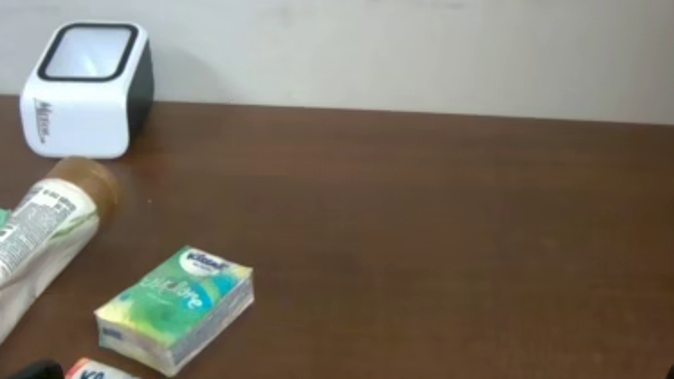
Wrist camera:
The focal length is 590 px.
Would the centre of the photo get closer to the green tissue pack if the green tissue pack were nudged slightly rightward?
Yes

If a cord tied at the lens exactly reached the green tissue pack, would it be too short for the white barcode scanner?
Yes

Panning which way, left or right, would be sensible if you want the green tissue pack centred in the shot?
Left

